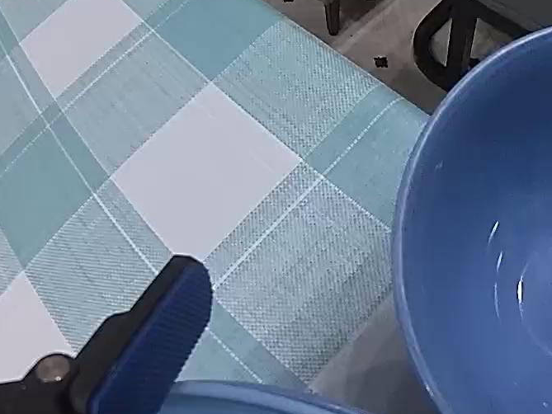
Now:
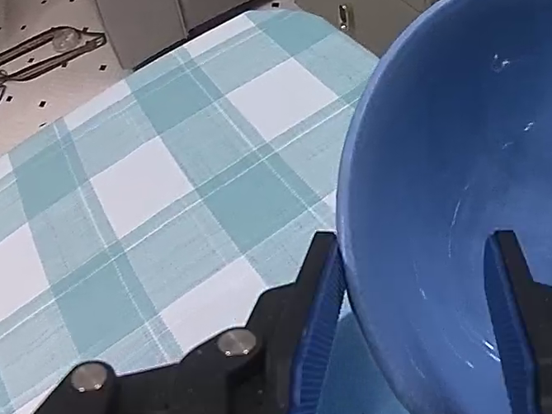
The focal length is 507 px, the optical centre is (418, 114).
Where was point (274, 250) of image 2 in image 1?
[55, 260]
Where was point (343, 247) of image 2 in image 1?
moved
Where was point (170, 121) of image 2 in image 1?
out of view
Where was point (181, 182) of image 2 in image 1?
out of view
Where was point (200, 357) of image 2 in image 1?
on the gripper
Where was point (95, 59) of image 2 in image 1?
out of view
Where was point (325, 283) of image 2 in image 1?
on the gripper
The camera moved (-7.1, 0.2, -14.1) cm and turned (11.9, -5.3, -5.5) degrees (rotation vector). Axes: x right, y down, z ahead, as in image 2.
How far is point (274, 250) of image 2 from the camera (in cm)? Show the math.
Match in image 1: (55, 260)
Lens distortion: too large to triangulate
Depth ≈ 34.1 cm
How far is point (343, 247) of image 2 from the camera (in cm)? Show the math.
Match in image 1: it moved, so can't triangulate
Depth ≈ 11.6 cm
